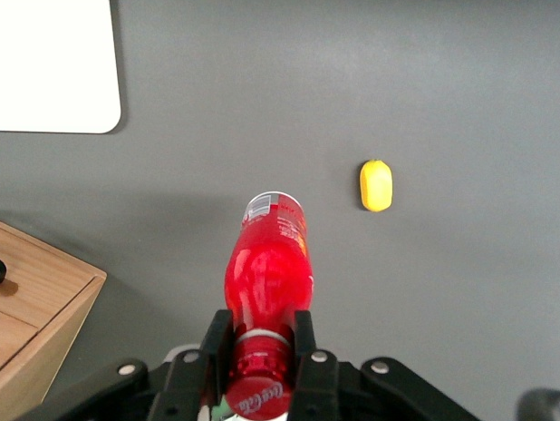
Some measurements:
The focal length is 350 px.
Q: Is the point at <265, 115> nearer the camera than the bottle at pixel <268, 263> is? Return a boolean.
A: False
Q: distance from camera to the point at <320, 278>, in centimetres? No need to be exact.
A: ~62 cm
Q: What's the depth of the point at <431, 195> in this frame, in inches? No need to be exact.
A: ~23 in
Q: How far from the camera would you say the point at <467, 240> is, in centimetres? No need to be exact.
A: ~61 cm
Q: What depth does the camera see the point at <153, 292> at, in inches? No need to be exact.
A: ~24 in
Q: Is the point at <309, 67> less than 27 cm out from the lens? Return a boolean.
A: False
